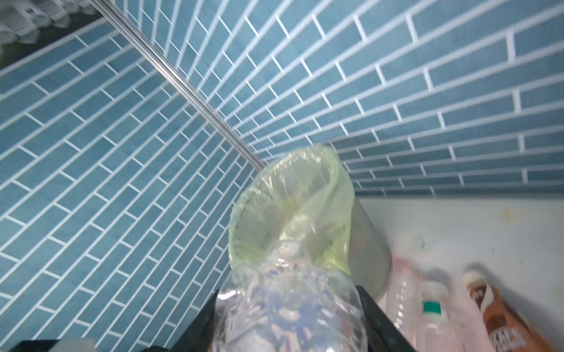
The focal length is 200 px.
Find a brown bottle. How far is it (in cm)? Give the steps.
Pixel: (514, 335)
Edges: (488, 334), (513, 309)
Apparent size = √((513 − 488)² + (334 − 309)²) = 35 px
Actual size ≈ 4.8 cm
Distance from the camera = focal length × actual size / apparent size = 200 × 4.8 / 35 = 27.4 cm
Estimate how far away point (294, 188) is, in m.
0.51
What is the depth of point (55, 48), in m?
0.50
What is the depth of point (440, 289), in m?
0.34
